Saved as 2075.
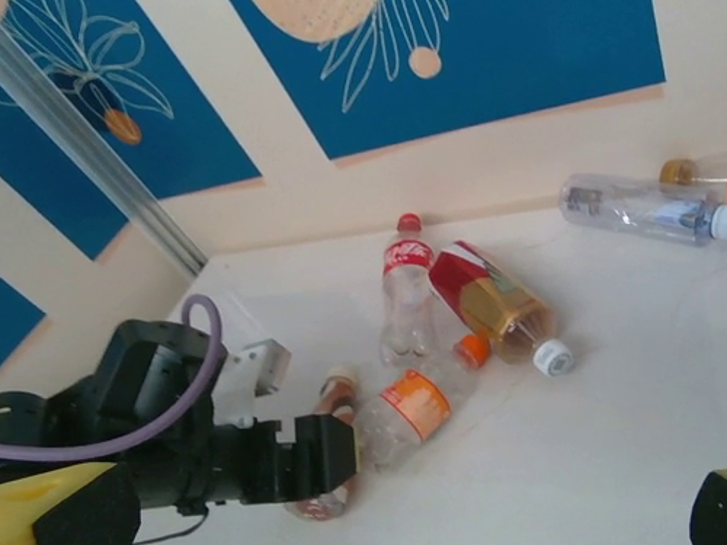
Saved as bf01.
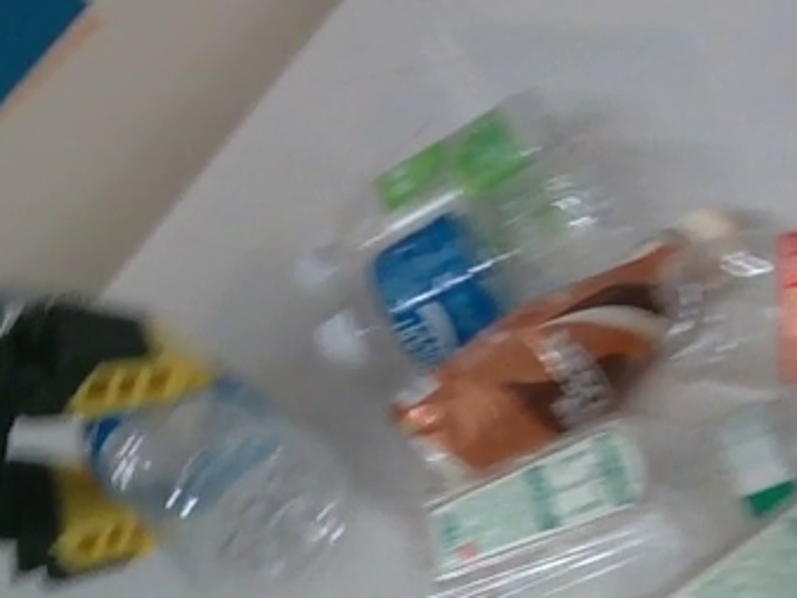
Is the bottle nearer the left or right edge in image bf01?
left
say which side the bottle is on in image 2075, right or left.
right
